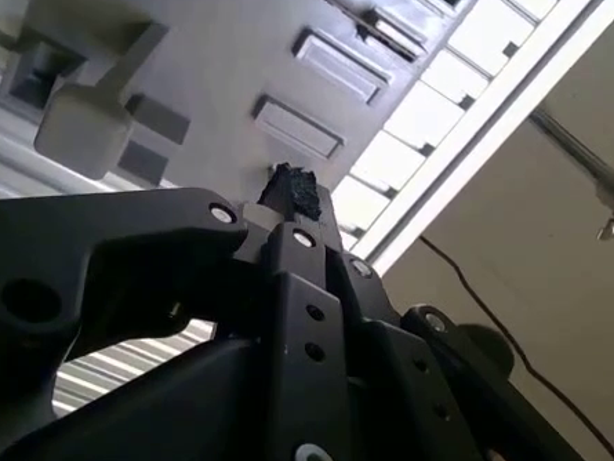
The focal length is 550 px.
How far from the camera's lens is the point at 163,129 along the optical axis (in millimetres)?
314

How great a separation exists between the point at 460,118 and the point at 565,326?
144.8 centimetres

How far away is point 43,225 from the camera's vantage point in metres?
0.08

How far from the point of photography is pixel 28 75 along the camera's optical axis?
301 mm

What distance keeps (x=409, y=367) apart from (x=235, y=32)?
269mm

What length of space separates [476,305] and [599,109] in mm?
597

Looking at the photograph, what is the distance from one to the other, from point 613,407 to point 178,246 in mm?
2106

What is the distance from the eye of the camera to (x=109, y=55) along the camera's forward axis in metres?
0.32

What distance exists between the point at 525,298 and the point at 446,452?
1.58 metres

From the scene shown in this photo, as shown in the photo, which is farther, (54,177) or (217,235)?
(54,177)

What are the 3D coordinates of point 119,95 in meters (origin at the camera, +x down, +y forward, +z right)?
(-0.055, 0.219, -0.077)

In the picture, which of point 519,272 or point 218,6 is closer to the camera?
point 218,6

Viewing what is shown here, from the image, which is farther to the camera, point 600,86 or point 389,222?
point 600,86

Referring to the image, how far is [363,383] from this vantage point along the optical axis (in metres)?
0.09

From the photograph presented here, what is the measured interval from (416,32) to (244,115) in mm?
113

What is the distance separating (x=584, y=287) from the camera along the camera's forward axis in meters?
1.53

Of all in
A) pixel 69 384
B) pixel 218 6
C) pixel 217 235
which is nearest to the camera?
pixel 217 235

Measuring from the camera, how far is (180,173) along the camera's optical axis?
364 mm

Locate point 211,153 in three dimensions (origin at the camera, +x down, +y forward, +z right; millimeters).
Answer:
(-50, 356, -63)

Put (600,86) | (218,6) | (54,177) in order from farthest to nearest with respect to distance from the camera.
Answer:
(600,86) > (54,177) > (218,6)

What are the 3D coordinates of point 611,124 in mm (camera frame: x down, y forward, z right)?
(-238, 1246, 684)

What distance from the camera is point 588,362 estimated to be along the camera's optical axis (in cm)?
170.6

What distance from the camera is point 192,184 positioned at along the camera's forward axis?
36.9 cm
